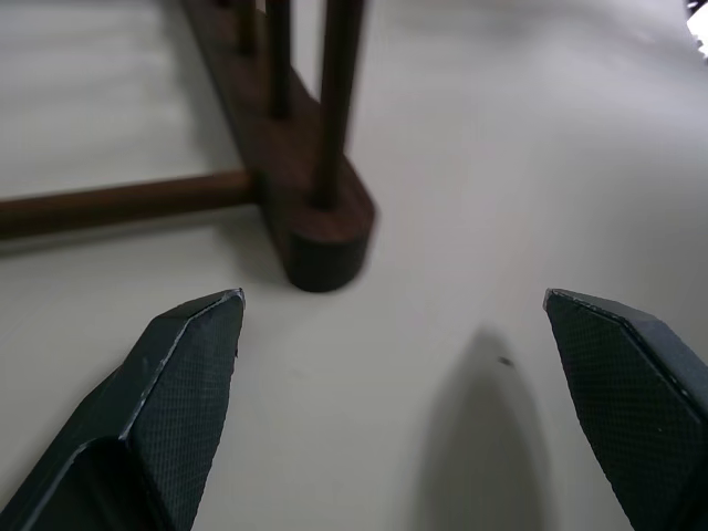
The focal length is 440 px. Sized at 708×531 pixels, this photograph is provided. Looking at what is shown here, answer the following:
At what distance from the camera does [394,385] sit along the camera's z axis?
0.352ft

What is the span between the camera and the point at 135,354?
66 millimetres

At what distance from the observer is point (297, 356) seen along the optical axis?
10.9 centimetres

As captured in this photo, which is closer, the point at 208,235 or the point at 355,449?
the point at 355,449

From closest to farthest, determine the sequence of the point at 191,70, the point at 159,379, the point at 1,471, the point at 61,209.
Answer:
the point at 159,379 → the point at 1,471 → the point at 61,209 → the point at 191,70

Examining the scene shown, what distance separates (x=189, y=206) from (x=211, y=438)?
2.86 inches

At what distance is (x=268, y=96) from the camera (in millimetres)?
133

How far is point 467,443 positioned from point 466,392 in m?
0.012

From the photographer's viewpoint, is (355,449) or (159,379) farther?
(355,449)

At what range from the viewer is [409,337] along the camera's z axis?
0.382ft

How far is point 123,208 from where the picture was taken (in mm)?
120

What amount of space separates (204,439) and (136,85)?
0.518ft

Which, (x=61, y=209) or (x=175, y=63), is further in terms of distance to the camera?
(x=175, y=63)

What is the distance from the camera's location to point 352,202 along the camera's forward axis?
0.118 meters

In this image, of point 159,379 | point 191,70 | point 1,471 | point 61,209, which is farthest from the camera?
point 191,70

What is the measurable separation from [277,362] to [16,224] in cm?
7.7

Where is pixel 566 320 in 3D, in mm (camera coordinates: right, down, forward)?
(45, 11, 91)

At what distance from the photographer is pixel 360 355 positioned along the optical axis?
111 millimetres

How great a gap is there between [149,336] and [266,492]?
41 mm

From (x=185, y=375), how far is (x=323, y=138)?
61mm

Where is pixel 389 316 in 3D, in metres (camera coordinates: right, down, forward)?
(0.010, 0.014, 0.120)

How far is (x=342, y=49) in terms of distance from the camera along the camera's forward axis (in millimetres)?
84

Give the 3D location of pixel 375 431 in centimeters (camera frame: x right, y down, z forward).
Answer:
(0.5, 3.8, 9.9)
